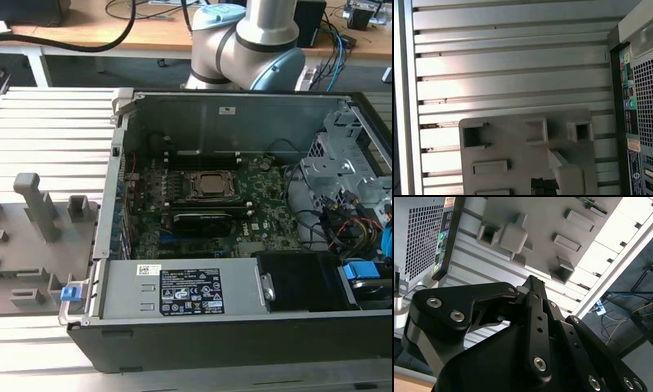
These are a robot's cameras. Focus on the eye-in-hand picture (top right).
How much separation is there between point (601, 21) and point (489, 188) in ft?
1.101

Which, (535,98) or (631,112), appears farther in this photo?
(535,98)

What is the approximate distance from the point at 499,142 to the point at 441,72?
0.151 metres

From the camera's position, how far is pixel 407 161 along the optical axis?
0.362 m

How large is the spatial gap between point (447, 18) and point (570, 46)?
0.705 feet

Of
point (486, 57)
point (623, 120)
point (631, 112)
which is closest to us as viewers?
point (631, 112)

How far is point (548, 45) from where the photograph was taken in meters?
0.374

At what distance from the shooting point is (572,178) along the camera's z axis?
21.6 cm

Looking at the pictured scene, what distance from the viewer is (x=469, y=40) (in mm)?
378

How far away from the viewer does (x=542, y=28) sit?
0.376 meters

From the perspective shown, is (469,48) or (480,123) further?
(469,48)

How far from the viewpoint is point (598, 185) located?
35.6 centimetres

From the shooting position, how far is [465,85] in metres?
0.370

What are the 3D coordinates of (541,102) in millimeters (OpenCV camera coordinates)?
(30, 9, 367)

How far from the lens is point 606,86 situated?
14.47 inches

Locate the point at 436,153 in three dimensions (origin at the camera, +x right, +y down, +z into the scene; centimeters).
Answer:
(-14.4, 9.3, 36.2)

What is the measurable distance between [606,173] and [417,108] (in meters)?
0.335

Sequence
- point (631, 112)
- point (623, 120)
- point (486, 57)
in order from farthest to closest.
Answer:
point (486, 57) > point (623, 120) > point (631, 112)

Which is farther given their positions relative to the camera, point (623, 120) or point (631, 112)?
point (623, 120)

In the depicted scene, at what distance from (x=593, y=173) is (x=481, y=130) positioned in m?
0.196

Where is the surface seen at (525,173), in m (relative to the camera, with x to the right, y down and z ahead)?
(0.003, 0.123, 0.350)

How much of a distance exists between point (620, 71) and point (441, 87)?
0.969 ft

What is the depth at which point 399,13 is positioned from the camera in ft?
1.245
